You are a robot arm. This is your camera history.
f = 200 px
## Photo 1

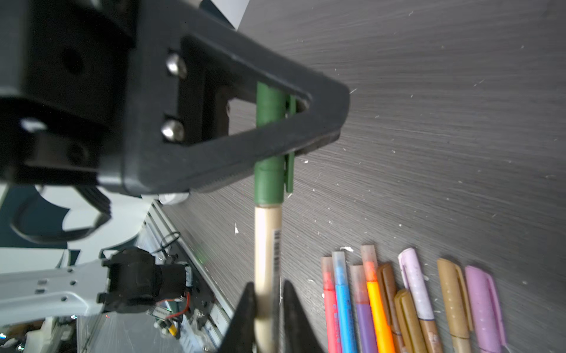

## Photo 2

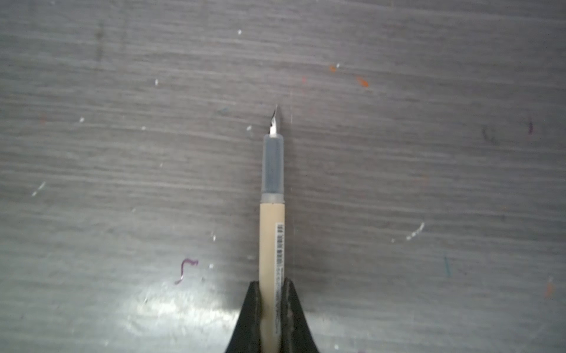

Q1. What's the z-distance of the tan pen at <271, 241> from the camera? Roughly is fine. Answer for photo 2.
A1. It's about 8 cm away.

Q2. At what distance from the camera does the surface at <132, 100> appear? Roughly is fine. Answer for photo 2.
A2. Around 10 cm.

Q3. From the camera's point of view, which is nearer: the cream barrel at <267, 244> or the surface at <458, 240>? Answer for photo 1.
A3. The cream barrel at <267, 244> is closest.

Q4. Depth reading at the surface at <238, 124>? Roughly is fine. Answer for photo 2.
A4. Roughly 10 cm from the viewpoint.

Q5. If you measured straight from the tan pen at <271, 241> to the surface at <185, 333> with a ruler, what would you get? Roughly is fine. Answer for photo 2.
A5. Just about 7 cm.

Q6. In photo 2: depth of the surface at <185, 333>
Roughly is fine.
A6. About 11 cm.

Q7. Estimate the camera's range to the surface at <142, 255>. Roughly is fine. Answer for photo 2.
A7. The depth is 11 cm.

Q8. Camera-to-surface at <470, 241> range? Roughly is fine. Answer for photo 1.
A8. About 19 cm.

